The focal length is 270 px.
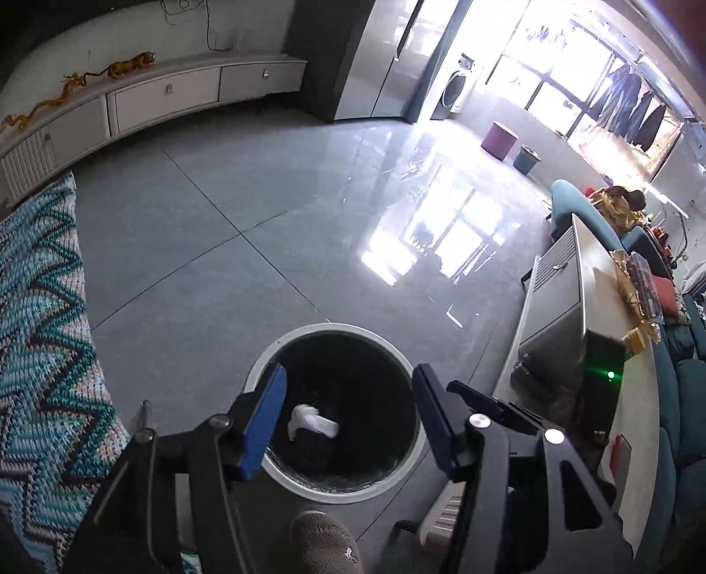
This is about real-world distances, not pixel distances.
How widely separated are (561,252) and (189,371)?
1200 mm

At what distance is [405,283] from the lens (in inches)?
33.35

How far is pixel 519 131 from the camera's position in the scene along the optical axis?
238.3 cm

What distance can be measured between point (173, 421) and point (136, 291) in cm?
36.4

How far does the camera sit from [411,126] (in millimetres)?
1882

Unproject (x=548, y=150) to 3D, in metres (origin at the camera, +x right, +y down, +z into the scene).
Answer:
(2.418, -1.774, 2.256)

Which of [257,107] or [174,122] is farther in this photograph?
[257,107]

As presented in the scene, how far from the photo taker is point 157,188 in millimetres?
779

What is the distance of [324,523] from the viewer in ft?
1.243

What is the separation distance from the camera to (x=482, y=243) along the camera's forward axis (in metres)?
1.145

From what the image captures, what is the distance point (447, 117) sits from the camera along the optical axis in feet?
8.494

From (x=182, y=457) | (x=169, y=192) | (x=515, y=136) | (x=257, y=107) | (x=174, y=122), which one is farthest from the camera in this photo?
(x=515, y=136)

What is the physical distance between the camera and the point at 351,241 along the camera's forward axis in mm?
882

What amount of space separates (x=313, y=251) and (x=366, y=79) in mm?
1297

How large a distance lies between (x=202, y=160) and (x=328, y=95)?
881mm

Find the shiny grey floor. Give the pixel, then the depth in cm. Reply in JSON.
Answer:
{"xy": [264, 220], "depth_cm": 82.7}

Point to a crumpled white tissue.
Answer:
[311, 421]

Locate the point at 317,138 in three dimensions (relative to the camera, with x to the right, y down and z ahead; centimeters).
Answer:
(-17.0, -84.3, 127.0)

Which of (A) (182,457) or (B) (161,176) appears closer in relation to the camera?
(A) (182,457)

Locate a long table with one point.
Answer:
[640, 388]

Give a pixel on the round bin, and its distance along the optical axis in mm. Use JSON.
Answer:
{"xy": [309, 329], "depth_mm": 369}

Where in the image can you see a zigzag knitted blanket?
(39, 318)
